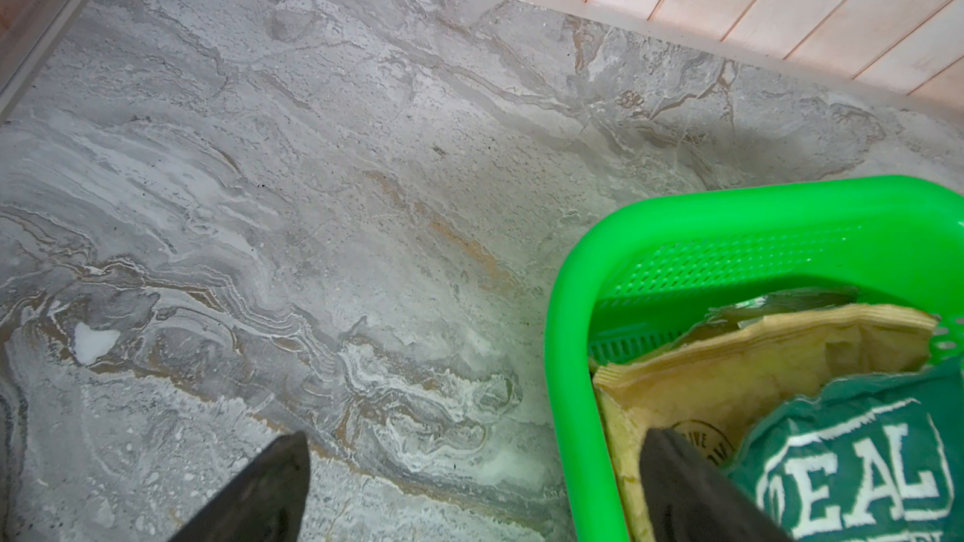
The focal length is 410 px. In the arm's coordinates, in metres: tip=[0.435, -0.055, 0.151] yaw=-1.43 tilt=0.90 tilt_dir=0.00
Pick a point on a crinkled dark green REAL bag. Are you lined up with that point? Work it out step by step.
Crinkled dark green REAL bag: at (853, 465)
Where the gripper would land if lowered vertically: (432, 423)
Gap right in the picture ≈ 0.180 m
Gap up in the picture ≈ -0.014 m
Picture right, in the arm's axes = (cos(yaw), sin(yaw)) = (cos(-1.43), sin(-1.43)) = (0.140, -0.990)
Picture up, in the arm's axes = (-sin(yaw), cos(yaw)) = (0.990, 0.140)
Move = gap right · picture right + gap up · picture up = 0.180 · (0.140, -0.990) + (-0.014) · (0.990, 0.140) = (0.011, -0.180) m
Target = tip + move = (0.435, -0.055) + (0.011, -0.180) = (0.446, -0.235) m
Length of the move = √(0.011² + (-0.180)²) = 0.180 m
Lined up (within 0.02 m)? 0.180 ≥ 0.02, so no
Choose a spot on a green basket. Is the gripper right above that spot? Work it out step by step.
Green basket: at (680, 256)
Where the gripper would land if lowered vertically: (432, 423)
Gap right in the picture ≈ 0.112 m
Gap up in the picture ≈ 0.070 m
Picture right, in the arm's axes = (cos(yaw), sin(yaw)) = (cos(-1.43), sin(-1.43)) = (0.140, -0.990)
Picture up, in the arm's axes = (-sin(yaw), cos(yaw)) = (0.990, 0.140)
Move = gap right · picture right + gap up · picture up = 0.112 · (0.140, -0.990) + 0.070 · (0.990, 0.140) = (0.085, -0.101) m
Target = tip + move = (0.435, -0.055) + (0.085, -0.101) = (0.520, -0.156) m
Length of the move = √(0.085² + (-0.101)²) = 0.132 m
Lined up (within 0.02 m)? 0.132 ≥ 0.02, so no
